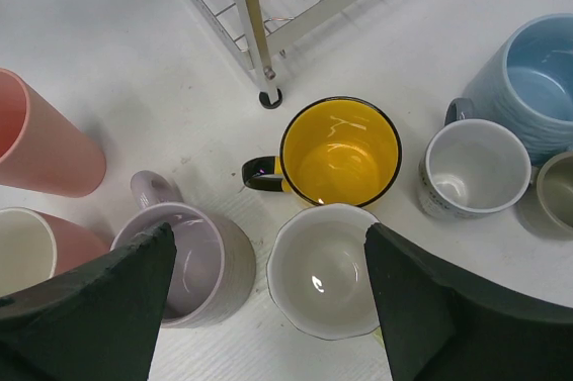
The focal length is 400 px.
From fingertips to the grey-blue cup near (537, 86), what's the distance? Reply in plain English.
Distance from the claw tips to the grey-blue cup near (537, 86) is estimated at 33.5 cm.
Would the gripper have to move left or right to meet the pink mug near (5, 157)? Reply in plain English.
The pink mug near (5, 157) is positioned to the gripper's left.
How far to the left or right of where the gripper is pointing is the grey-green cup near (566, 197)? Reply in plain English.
Relative to the jaws, the side-to-side position of the grey-green cup near (566, 197) is 24.9 cm to the right.
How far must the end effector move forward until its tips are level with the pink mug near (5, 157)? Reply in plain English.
The gripper's remaining advance to be level with the pink mug near (5, 157) is 11.0 cm.
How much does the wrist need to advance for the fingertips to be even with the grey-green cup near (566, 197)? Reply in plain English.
The approach depth from the fingertips to the grey-green cup near (566, 197) is about 12.1 cm.
